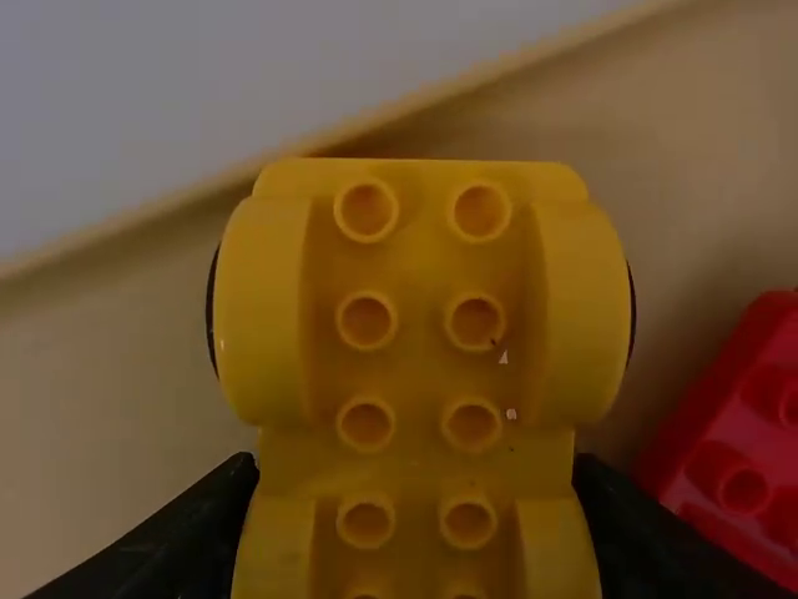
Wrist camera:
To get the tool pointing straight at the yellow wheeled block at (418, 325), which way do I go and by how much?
0.1 centimetres right and 3.7 centimetres up
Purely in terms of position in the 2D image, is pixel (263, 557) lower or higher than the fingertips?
lower
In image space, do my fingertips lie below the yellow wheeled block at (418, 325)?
yes
